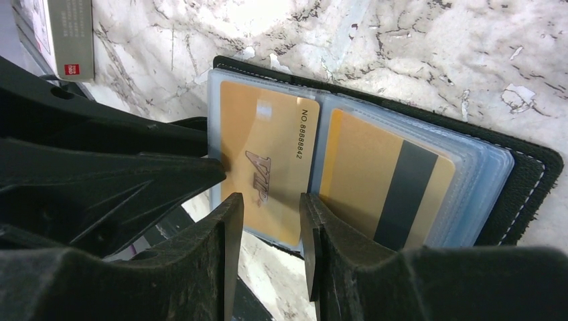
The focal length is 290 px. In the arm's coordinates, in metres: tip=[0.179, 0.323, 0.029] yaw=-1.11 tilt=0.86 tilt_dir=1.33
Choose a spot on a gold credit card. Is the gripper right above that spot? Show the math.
Gold credit card: pixel (268, 118)
Going straight down, the gripper lands at: (282, 192)
Offset right in the image: about -0.006 m
Offset up in the image: about 0.040 m
Image right, in the arm's axes = (cos(yaw), sin(yaw)) = (cos(-1.11), sin(-1.11)) = (0.445, -0.896)
Image up, in the arm's axes = (-sin(yaw), cos(yaw)) = (0.896, 0.445)
Move = offset right * image right + offset up * image up = -0.006 * (0.445, -0.896) + 0.040 * (0.896, 0.445) = (0.033, 0.023) m
Target = tip + move = (0.179, 0.323) + (0.033, 0.023) = (0.212, 0.346) m
Distance to move = sqrt(0.033^2 + 0.023^2) = 0.040 m
Lined up (within 0.02 m)? 0.040 >= 0.02, so no
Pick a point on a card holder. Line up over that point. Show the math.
Card holder: pixel (539, 164)
Going straight down, the gripper lands at: (282, 192)
Offset right in the image: about 0.098 m
Offset up in the image: about 0.040 m
Image right, in the arm's axes = (cos(yaw), sin(yaw)) = (cos(-1.11), sin(-1.11)) = (0.445, -0.896)
Image up, in the arm's axes = (-sin(yaw), cos(yaw)) = (0.896, 0.445)
Move = offset right * image right + offset up * image up = 0.098 * (0.445, -0.896) + 0.040 * (0.896, 0.445) = (0.079, -0.070) m
Target = tip + move = (0.179, 0.323) + (0.079, -0.070) = (0.258, 0.253) m
Distance to move = sqrt(0.079^2 + (-0.070)^2) = 0.106 m
Lined up already (within 0.02 m)? 0.106 >= 0.02, so no
